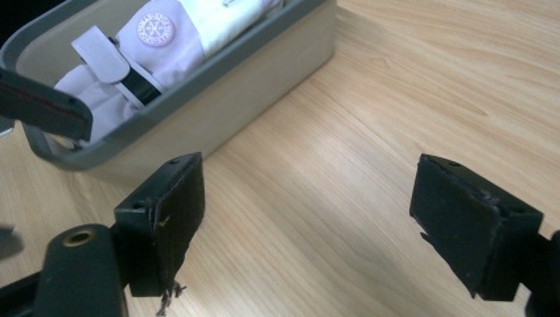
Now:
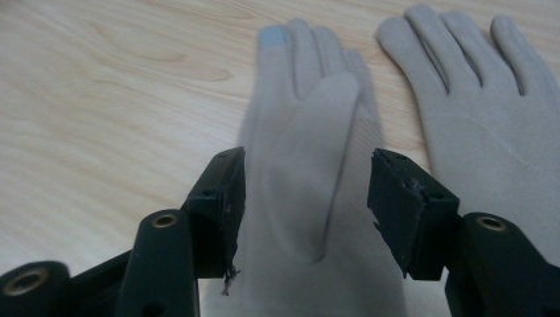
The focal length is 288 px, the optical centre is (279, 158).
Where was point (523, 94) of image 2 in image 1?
out of view
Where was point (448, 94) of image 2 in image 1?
out of view
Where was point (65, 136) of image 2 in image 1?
[423, 301]
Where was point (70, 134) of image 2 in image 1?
[428, 299]
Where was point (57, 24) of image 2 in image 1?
[377, 137]
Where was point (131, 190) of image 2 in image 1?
out of view
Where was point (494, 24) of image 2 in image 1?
out of view
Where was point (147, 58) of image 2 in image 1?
hidden
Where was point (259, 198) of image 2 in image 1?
out of view
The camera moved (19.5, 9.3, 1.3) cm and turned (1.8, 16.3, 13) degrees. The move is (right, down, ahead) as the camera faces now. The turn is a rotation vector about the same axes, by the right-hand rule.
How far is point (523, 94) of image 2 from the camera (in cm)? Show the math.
Match in image 1: out of view, so can't triangulate
Depth ≈ 16.3 cm
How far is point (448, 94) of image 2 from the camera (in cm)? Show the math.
Match in image 1: out of view, so can't triangulate
Depth ≈ 16.8 cm
